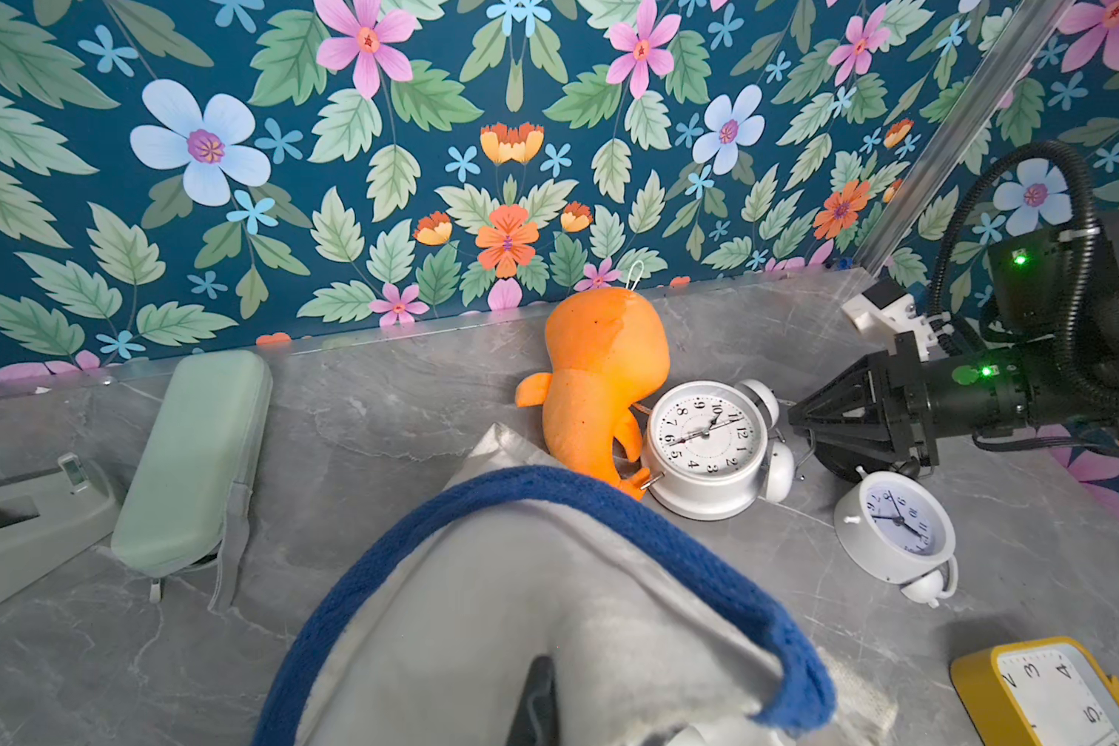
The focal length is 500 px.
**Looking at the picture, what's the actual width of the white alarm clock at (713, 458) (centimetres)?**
11.2 cm

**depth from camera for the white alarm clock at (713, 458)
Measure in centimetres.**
43.5 cm

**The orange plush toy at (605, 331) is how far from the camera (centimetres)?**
44.9 cm

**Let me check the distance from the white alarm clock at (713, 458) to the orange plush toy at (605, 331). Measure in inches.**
5.6 in

